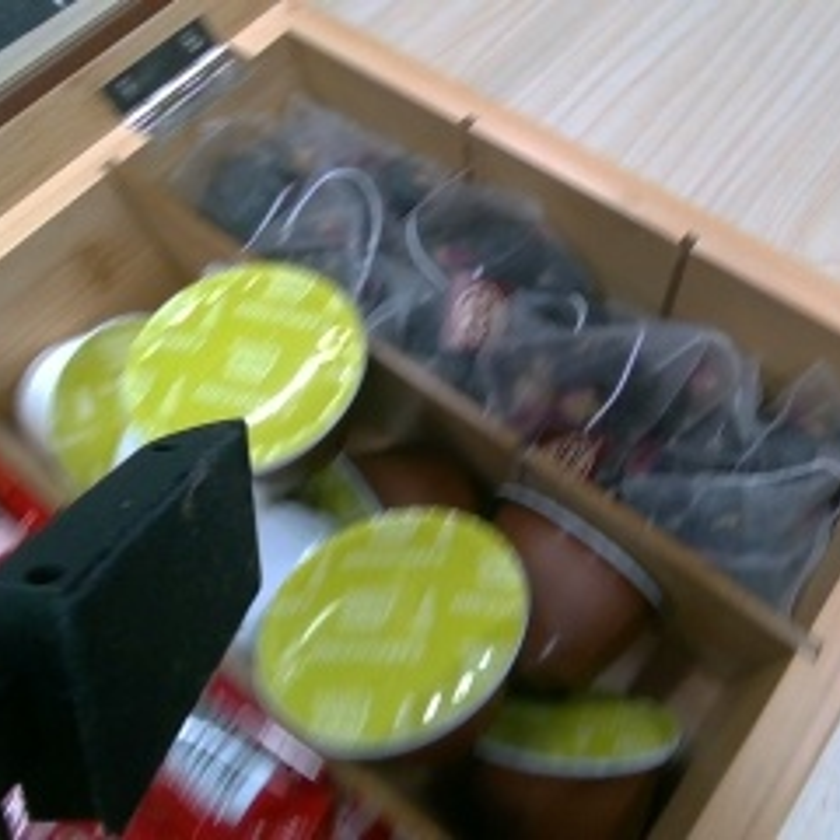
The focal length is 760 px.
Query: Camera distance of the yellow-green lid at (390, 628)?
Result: Roughly 14.5 cm.
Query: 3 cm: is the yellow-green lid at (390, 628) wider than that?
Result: yes
